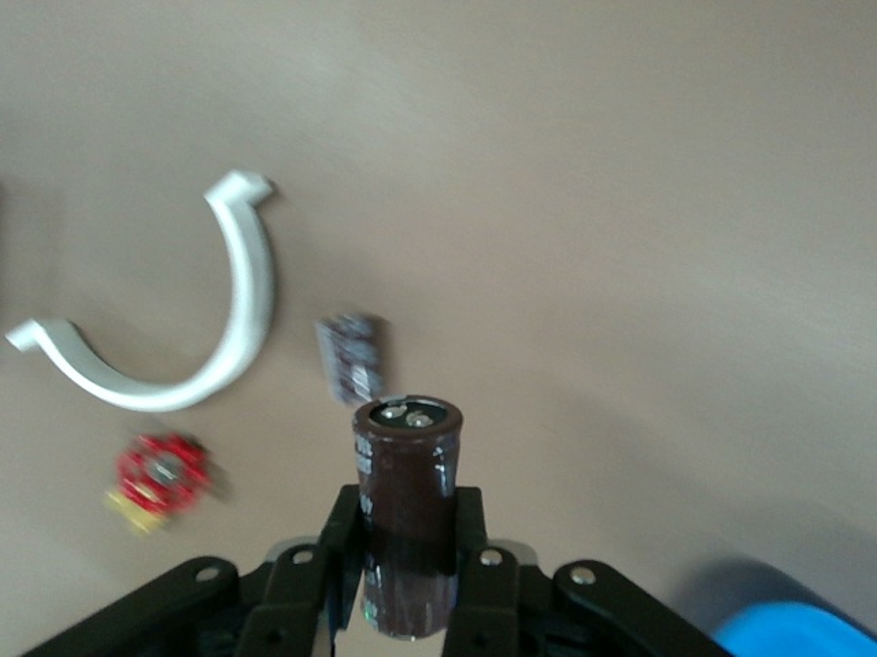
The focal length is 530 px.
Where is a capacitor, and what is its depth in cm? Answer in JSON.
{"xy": [407, 513], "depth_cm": 13.4}
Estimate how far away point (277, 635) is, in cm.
8.6
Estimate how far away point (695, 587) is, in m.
0.31
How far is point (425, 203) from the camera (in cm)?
29.2
